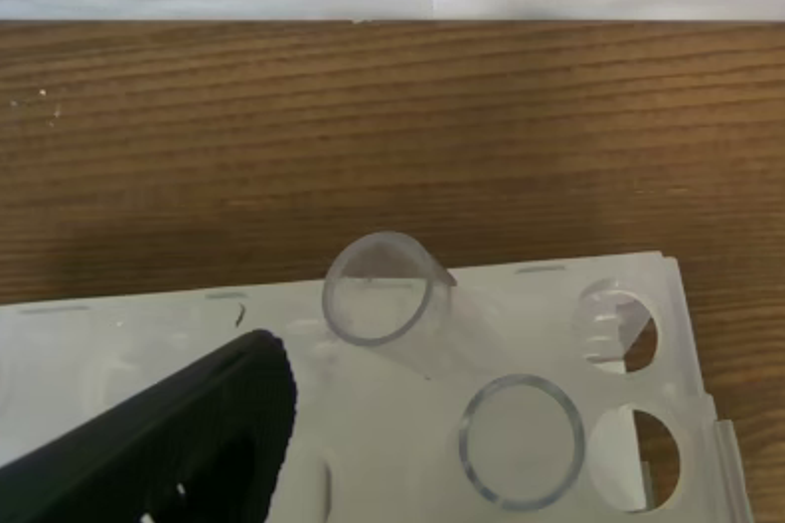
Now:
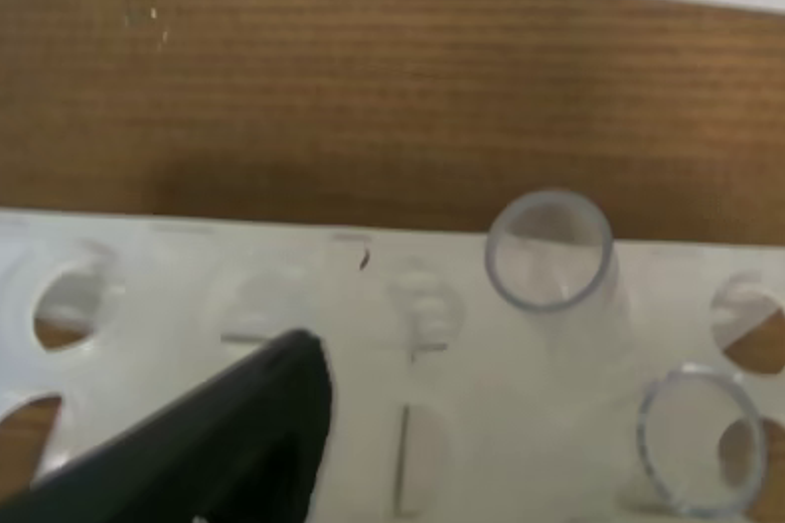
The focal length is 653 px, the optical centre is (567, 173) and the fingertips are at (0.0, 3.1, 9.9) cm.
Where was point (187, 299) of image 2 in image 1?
[69, 376]
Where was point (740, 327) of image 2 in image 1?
[634, 329]
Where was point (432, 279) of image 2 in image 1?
[317, 324]
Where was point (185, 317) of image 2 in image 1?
[69, 393]
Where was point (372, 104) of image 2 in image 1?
[276, 156]
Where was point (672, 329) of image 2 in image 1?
[538, 342]
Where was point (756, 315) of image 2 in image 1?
[642, 316]
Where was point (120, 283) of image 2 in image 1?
out of view
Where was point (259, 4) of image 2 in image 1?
[152, 71]
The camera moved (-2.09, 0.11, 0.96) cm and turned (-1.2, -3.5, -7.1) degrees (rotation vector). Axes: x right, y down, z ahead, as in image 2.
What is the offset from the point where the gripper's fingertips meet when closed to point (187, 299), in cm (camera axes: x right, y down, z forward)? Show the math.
In image 1: (69, 376)
Lens distortion: small
Corrected for the turn = (69, 376) rotated by (1.2, 3.5, 7.1) degrees = (113, 295)
Shift in x = 113 − 187 = -74 px
Pixels from centre = 113 − 567 = -454 px
Depth = (focal length × move right − pixels from centre × move ahead) ÷ shift = (653 × (-2.09) − (-454) × 0.96) ÷ (-74) = (-1364.77 − (-435.84)) ÷ (-74) = -928.93 ÷ (-74) = 12.6 cm
Right of the camera = (x − centre x) × depth ÷ focal length = (187 − 567) × 12.6 ÷ 653 = -7.3 cm
Down from the camera = (y − centre y) × depth ÷ focal length = (299 − 173) × 12.6 ÷ 653 = 2.4 cm
Offset = (right, down, depth) − fingertips = (-7.3, 2.4, 12.6) − (0.0, 3.1, 9.9) = (-7.3, -0.7, 2.7) cm
Is that point where the fingertips would close? no
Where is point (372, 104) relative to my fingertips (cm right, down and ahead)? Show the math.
In image 1: (276, 156)
Lens distortion: small
Corrected for the turn = (276, 156) rotated by (1.2, 3.5, 7.1) degrees = (327, 110)
Shift in x = 327 − 372 = -45 px
Pixels from centre = 327 − 567 = -240 px
Depth = (focal length × move right − pixels from centre × move ahead) ÷ shift = (653 × (-2.09) − (-240) × 0.96) ÷ (-45) = (-1364.77 − (-230.4)) ÷ (-45) = -1134.37 ÷ (-45) = 25.2 cm
Right of the camera = (x − centre x) × depth ÷ focal length = (372 − 567) × 25.2 ÷ 653 = -7.5 cm
Down from the camera = (y − centre y) × depth ÷ focal length = (104 − 173) × 25.2 ÷ 653 = -2.7 cm
Offset = (right, down, depth) − fingertips = (-7.5, -2.7, 25.2) − (0.0, 3.1, 9.9) = (-7.5, -5.8, 15.3) cm
Is that point where the fingertips would close? no
